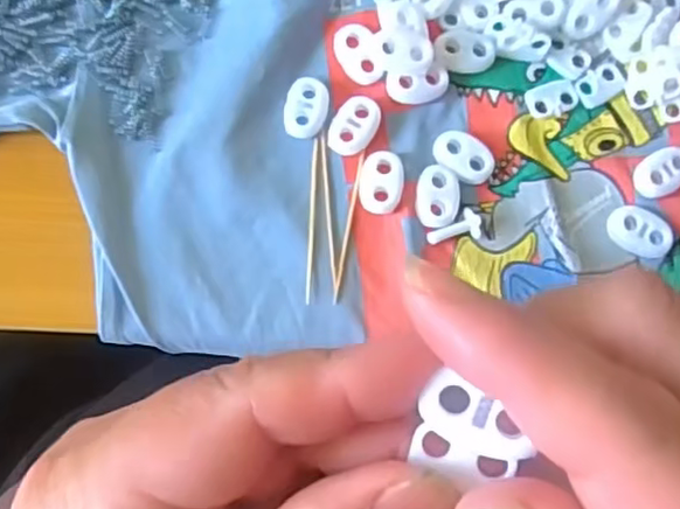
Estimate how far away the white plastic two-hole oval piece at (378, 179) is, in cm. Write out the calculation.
Opposite edges: (380, 150), (380, 215)
Physical size ≈ 2.3 cm
Apparent size = 215 - 150 = 65 px
Focal length ≈ 730 px
Distance = focal length * physical size / apparent size = 730 * 2.3 / 65 = 25.8 cm
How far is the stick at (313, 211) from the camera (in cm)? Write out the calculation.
Opposite edges: (315, 138), (308, 305)
Physical size ≈ 5.9 cm
Apparent size = sqrt((315 - 308)^2 + (305 - 138)^2) = 167 px
Distance = focal length * physical size / apparent size = 730 * 5.9 / 167 = 25.8 cm
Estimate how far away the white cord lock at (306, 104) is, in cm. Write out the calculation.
Opposite edges: (306, 76), (306, 139)
Physical size ≈ 2.2 cm
Apparent size = 139 - 76 = 63 px
Distance = focal length * physical size / apparent size = 730 * 2.2 / 63 = 25.5 cm
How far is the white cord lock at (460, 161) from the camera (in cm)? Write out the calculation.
Opposite edges: (438, 136), (491, 175)
Physical size ≈ 2.4 cm
Apparent size = sqrt((491 - 438)^2 + (175 - 136)^2) = 66 px
Distance = focal length * physical size / apparent size = 730 * 2.4 / 66 = 26.5 cm
